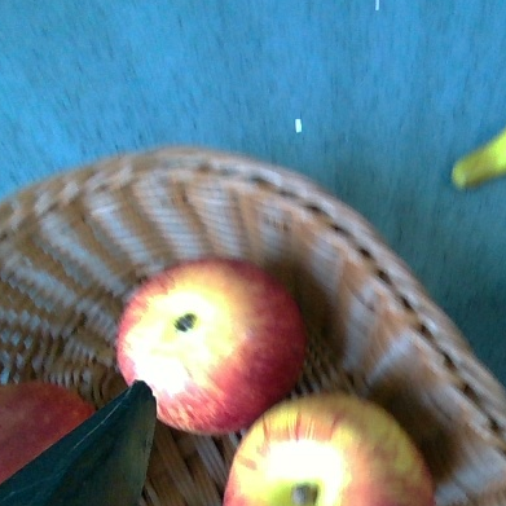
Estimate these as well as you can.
Q1. how far up or down should you move the gripper, in its own frame, to line up on the apple seen at <330, 495>?
A1. 61 mm down

Q2. From the wrist camera view, is the wicker basket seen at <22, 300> on the gripper's left side? Write 1 for yes and 0 for no.
A2. 1

Q3. How far do I need to slide sideways to line up with the apple seen at <330, 495>?
A3. 3 mm to the left

Q4. What advance is still needed to bring the fingertips level with the wicker basket?
A4. 129 mm

Q5. Along the gripper's axis, how far is the apple seen at <330, 495> ahead of the jaws?
A5. 27 mm

